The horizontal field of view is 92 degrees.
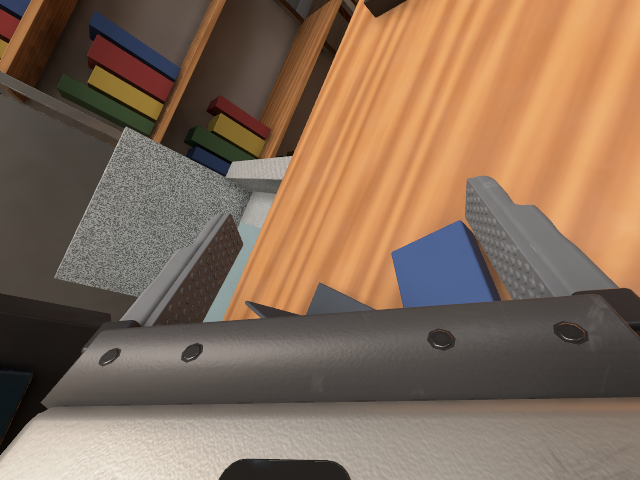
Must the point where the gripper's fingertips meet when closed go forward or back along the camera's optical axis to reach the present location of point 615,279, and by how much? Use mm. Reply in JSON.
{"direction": "forward", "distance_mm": 19}

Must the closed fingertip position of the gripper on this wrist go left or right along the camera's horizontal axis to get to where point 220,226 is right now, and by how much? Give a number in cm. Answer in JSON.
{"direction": "left", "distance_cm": 5.8}

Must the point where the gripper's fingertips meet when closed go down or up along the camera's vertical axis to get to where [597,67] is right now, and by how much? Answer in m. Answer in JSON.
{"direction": "up", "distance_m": 0.107}

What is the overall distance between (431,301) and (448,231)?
0.053 meters

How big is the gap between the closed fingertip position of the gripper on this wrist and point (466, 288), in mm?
108

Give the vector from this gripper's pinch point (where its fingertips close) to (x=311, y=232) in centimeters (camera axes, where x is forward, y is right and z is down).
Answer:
(25.3, -2.2, 0.3)

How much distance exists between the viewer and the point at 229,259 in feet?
0.492

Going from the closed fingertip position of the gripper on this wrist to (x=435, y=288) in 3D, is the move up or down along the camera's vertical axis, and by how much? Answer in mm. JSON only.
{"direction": "down", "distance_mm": 46}

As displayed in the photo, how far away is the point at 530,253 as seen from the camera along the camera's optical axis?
89mm

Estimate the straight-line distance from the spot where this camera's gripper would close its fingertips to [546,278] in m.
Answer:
0.088

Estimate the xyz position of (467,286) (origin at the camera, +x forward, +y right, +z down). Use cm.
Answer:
(20.4, 9.6, 3.0)

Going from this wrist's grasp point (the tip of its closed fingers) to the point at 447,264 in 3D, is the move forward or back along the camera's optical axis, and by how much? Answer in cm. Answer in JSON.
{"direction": "forward", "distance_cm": 6.8}

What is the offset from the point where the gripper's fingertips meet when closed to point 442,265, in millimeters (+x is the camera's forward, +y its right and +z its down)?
(70, 76, 30)

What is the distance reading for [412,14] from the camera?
1.344 ft

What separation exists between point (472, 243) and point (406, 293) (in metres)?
0.058

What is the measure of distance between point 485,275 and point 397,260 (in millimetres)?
65

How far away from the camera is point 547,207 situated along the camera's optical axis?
0.686 ft

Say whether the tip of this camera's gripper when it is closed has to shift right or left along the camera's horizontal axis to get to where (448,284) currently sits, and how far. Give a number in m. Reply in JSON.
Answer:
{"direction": "right", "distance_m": 0.076}

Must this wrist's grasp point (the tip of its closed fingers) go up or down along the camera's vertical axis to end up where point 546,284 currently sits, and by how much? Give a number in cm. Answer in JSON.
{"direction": "down", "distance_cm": 2.4}

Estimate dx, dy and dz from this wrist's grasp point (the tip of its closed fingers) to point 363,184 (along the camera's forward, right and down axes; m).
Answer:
(0.209, 0.039, -0.052)
